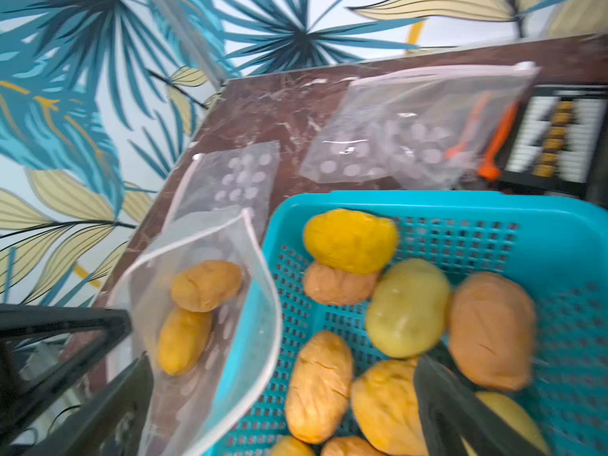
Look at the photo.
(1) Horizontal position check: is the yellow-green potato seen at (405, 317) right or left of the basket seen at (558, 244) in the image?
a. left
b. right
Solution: a
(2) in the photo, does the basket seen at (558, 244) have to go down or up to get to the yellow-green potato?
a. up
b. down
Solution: b
